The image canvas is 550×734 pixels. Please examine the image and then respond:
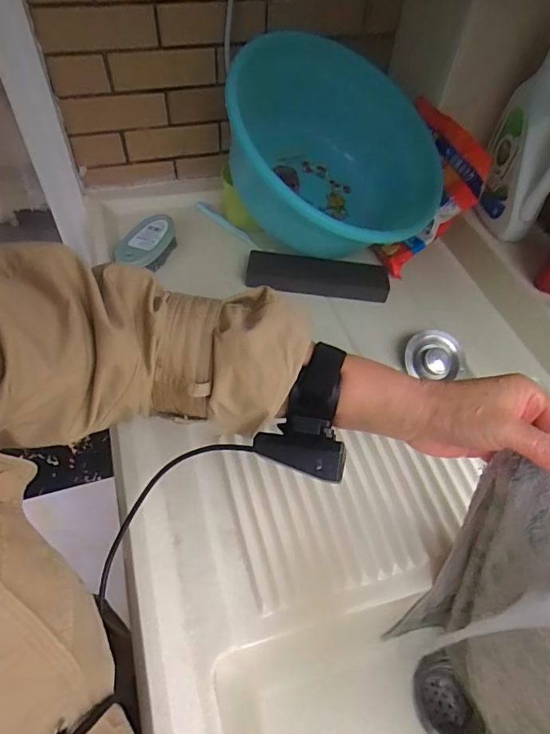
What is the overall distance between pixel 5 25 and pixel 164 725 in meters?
0.77

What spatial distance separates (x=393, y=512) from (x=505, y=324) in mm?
311

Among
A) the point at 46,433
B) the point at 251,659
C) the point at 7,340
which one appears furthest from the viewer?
the point at 251,659

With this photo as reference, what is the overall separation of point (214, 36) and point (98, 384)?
0.57 m

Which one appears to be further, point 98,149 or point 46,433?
point 98,149

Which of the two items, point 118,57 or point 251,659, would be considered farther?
point 118,57

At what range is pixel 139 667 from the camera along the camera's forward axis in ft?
1.25

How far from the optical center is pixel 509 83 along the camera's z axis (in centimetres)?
71.1

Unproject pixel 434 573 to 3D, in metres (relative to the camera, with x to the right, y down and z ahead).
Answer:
(0.158, 0.205, 0.449)

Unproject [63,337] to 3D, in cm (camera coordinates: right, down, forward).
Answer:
(-12.1, -1.6, 26.5)

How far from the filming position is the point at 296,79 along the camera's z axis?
0.65m

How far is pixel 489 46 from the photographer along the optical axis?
63.7cm

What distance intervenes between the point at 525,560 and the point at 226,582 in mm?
250

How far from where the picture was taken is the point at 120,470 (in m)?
0.47

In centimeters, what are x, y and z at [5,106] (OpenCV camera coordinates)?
(-78.1, -75.1, 136.2)

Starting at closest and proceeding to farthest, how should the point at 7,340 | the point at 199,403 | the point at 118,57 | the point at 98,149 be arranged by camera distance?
the point at 7,340 < the point at 199,403 < the point at 118,57 < the point at 98,149

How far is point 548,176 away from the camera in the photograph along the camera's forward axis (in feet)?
1.96

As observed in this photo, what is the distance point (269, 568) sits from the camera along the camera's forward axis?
0.44 m

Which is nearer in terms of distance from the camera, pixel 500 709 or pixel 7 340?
pixel 7 340

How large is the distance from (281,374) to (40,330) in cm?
15.0

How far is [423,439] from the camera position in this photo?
338mm

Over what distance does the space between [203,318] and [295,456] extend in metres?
0.12

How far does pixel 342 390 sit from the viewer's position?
335mm
